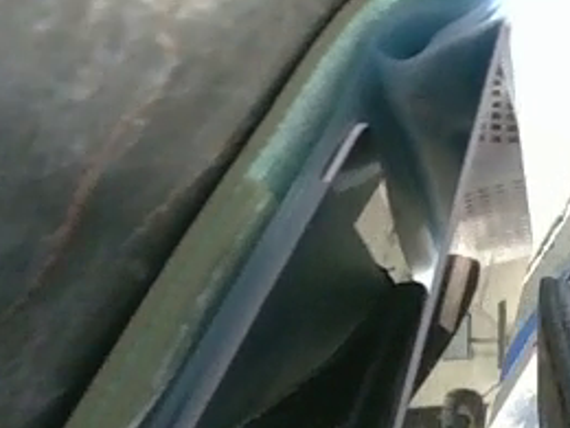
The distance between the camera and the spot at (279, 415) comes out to 9.2 cm.
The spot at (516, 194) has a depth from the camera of 11.4 cm.
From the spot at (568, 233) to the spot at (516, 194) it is 21.8 cm.
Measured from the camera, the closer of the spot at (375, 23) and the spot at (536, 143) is the spot at (375, 23).
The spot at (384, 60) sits 9.3 cm from the camera.
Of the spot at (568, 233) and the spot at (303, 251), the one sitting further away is the spot at (568, 233).
